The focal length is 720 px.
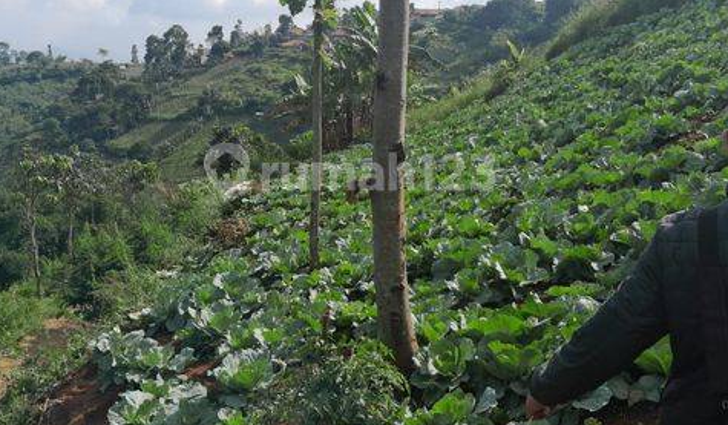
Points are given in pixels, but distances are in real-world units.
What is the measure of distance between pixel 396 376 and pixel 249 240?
681 cm

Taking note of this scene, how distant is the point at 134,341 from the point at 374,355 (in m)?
3.10

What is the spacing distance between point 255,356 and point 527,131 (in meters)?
7.20

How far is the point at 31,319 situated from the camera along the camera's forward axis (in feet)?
59.5

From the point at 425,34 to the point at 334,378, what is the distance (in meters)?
36.2

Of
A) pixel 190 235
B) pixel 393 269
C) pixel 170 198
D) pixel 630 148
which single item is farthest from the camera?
pixel 170 198

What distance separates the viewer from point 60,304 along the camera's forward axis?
1865 centimetres

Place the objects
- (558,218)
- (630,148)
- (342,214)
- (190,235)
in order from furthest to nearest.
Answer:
(190,235) > (342,214) > (630,148) > (558,218)

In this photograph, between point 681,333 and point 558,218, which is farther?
point 558,218

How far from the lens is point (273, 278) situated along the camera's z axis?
7.69 meters

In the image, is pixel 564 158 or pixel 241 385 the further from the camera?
pixel 564 158

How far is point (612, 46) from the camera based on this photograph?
15379mm

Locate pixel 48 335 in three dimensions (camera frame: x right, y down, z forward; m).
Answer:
(-6.89, 2.67, 15.68)

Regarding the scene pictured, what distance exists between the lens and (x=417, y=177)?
1132cm

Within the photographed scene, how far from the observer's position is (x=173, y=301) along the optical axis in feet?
23.0

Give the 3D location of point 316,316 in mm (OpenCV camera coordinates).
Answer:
(-358, 778, 5426)

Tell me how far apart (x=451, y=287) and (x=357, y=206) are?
5.11 meters

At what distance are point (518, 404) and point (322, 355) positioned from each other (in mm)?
1405

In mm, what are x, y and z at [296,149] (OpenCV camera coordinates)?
(-2323, -2170, 24546)

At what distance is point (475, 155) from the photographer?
10787mm

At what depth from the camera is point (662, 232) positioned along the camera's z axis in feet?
7.09

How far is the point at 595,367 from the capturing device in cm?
232

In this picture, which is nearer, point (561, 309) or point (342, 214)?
point (561, 309)
